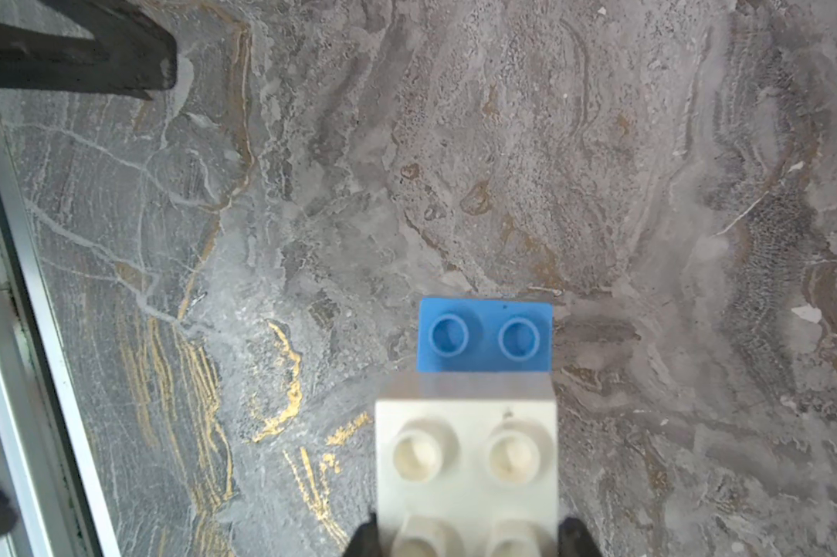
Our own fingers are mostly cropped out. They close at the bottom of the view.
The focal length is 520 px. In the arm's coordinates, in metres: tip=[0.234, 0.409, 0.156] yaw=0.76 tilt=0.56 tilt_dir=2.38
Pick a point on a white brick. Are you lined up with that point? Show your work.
White brick: pixel (466, 433)
Going straight down, the gripper lands at: (476, 553)
Offset right in the picture ≈ -0.001 m
Offset up in the picture ≈ 0.022 m
Picture right, in the arm's axes = (cos(yaw), sin(yaw)) = (cos(0.76), sin(0.76)) = (0.725, 0.689)
Picture up, in the arm's axes = (-sin(yaw), cos(yaw)) = (-0.689, 0.725)
Move = offset right × picture right + offset up × picture up = -0.001 × (0.725, 0.689) + 0.022 × (-0.689, 0.725) = (-0.016, 0.015) m
Target = tip + move = (0.234, 0.409) + (-0.016, 0.015) = (0.218, 0.424) m
Distance to move = √((-0.016)² + 0.015²) = 0.022 m
Lined up (within 0.02 m)? 0.022 ≥ 0.02, so no
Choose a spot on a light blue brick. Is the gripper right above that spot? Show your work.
Light blue brick: pixel (483, 333)
Going straight down, the gripper lands at: (476, 553)
Offset right in the picture ≈ 0.001 m
Offset up in the picture ≈ 0.038 m
Picture right, in the arm's axes = (cos(yaw), sin(yaw)) = (cos(0.76), sin(0.76)) = (0.725, 0.689)
Picture up, in the arm's axes = (-sin(yaw), cos(yaw)) = (-0.689, 0.725)
Move = offset right × picture right + offset up × picture up = 0.001 × (0.725, 0.689) + 0.038 × (-0.689, 0.725) = (-0.025, 0.028) m
Target = tip + move = (0.234, 0.409) + (-0.025, 0.028) = (0.209, 0.437) m
Distance to move = √((-0.025)² + 0.028²) = 0.038 m
Lined up (within 0.02 m)? 0.038 ≥ 0.02, so no
